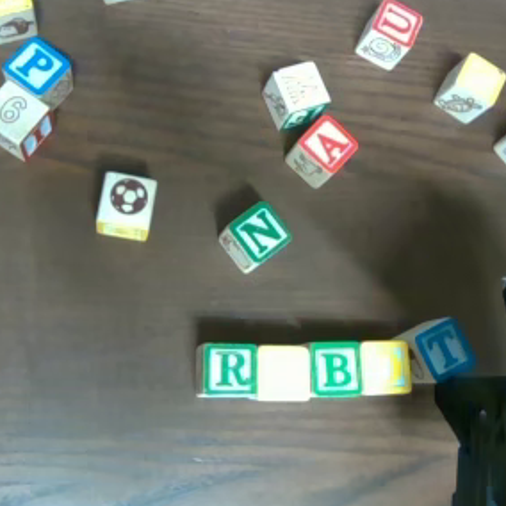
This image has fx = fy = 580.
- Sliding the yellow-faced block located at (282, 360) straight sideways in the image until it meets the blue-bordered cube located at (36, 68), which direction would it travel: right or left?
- Left
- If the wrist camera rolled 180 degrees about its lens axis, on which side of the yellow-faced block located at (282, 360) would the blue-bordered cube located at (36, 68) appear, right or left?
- Right
